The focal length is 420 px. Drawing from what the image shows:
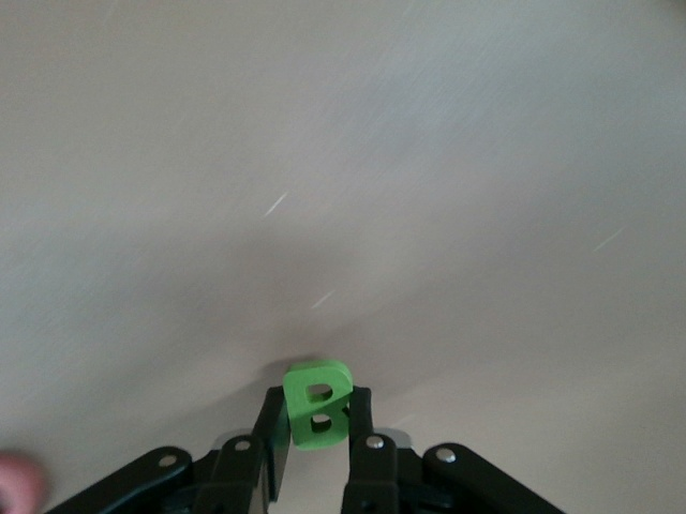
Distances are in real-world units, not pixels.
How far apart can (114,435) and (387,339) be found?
0.120 meters

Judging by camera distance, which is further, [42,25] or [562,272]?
[562,272]

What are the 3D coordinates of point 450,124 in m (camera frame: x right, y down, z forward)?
(0.043, -0.055, 0.169)

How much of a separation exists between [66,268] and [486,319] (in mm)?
172

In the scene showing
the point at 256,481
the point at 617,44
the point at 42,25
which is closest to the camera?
the point at 256,481

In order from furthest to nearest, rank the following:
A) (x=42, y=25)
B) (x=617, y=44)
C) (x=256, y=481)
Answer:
(x=617, y=44) → (x=42, y=25) → (x=256, y=481)

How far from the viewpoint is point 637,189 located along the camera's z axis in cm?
18.4

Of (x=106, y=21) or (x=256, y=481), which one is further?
(x=106, y=21)

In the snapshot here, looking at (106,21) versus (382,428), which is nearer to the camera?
(106,21)

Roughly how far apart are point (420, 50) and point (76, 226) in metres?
0.149

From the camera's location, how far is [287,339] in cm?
17.3

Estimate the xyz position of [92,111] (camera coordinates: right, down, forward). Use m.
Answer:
(-0.093, -0.054, 0.150)

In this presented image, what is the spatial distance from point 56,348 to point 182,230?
6.8cm

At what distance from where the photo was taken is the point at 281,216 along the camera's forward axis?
0.541 feet

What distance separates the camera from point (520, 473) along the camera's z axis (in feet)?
0.649

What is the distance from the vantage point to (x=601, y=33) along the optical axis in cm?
17.2

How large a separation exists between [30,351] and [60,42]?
11.6 cm

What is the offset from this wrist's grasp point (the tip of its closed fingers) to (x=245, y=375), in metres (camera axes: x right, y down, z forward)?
(-0.031, -0.011, 0.009)

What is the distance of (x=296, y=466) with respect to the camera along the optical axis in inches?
7.15

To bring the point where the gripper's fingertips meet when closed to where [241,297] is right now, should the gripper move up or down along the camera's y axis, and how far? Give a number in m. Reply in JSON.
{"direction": "up", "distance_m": 0.044}

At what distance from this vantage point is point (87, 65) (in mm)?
148

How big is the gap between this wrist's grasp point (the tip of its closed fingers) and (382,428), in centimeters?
3.6

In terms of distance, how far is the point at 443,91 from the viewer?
166mm

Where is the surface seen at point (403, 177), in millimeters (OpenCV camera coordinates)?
(24, -33, 169)

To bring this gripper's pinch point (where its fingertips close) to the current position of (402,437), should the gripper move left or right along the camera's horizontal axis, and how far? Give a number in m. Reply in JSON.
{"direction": "right", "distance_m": 0.035}

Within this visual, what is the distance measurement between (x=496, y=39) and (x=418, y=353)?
13.5 centimetres

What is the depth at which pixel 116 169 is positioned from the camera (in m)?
0.154
